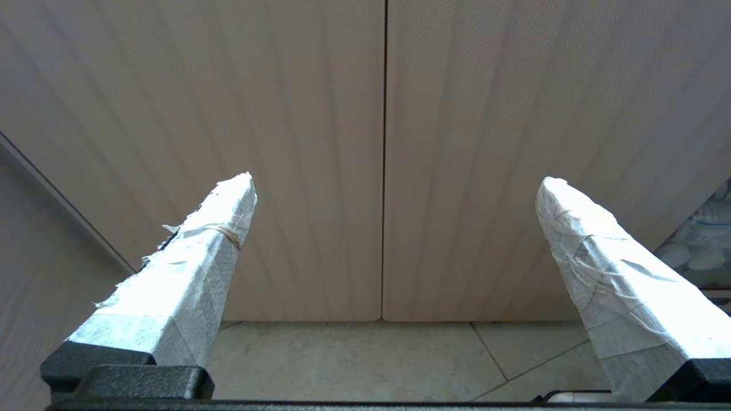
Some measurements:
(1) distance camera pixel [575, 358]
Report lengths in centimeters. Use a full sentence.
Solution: Measured from the camera, pixel [575, 358] is 70.8 cm away.
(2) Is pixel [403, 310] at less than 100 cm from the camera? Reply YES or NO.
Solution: YES
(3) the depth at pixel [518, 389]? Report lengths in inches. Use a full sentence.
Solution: From where the picture was taken, pixel [518, 389] is about 26.8 in away.
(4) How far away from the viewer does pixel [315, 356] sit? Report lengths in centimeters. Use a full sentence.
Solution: In this image, the depth of pixel [315, 356] is roughly 72.0 cm.
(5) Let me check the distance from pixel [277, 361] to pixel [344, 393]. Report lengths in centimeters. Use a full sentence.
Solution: The real-world distance between pixel [277, 361] and pixel [344, 393] is approximately 14.5 cm.
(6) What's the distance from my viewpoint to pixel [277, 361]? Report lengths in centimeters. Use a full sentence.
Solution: From the viewpoint of this photo, pixel [277, 361] is 71.7 cm away.
